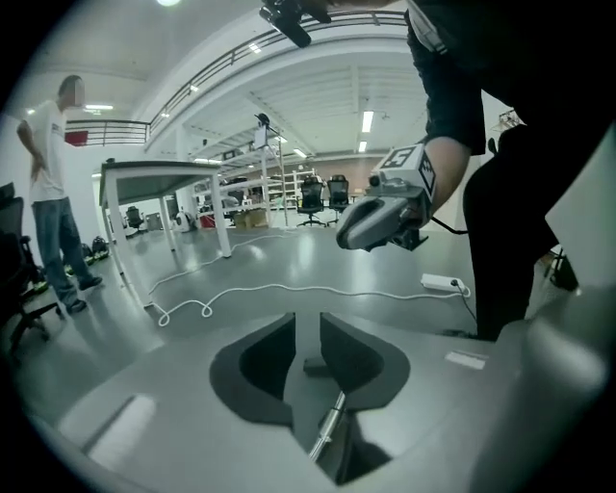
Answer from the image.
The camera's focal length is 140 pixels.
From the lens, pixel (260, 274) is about 926 mm away.
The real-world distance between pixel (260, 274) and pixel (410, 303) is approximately 875 mm.
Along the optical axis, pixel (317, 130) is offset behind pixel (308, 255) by 2669 mm.
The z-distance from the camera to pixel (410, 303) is 566 mm.
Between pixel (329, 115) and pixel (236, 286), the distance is 4282 mm.
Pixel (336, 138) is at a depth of 4343 mm.
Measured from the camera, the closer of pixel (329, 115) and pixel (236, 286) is pixel (236, 286).
